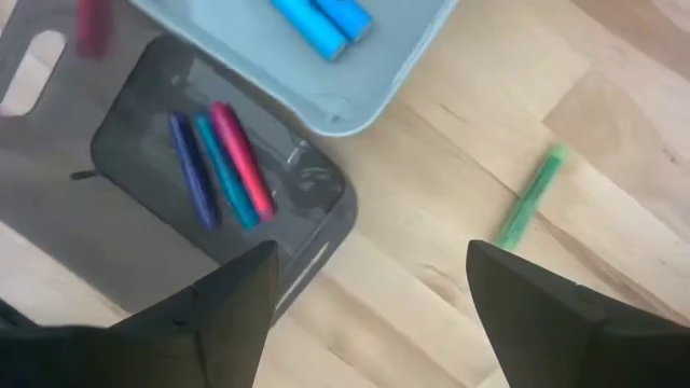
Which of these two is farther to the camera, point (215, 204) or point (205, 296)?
point (215, 204)

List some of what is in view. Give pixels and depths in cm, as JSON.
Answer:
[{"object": "green marker", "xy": [530, 197], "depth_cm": 24.0}]

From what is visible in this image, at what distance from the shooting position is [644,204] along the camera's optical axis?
0.780 ft

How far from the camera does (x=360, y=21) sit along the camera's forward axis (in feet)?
0.69

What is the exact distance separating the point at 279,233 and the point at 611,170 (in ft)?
0.78

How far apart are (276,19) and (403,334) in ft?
0.81

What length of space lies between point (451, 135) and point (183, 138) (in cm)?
18.6

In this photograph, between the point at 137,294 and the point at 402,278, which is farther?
the point at 402,278

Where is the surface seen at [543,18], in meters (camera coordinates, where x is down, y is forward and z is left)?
(-0.113, 0.221, -0.129)

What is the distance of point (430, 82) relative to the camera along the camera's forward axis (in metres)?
0.23

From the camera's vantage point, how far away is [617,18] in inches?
8.55

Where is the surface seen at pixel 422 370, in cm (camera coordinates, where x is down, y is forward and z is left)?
(13.8, 27.5, -6.3)

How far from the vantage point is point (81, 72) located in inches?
9.73

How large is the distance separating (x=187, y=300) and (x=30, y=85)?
29.5 centimetres

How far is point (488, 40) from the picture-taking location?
22.6 centimetres

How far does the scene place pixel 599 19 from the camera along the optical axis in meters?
0.22

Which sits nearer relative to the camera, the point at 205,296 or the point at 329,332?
the point at 205,296

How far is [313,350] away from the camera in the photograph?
28.0 centimetres
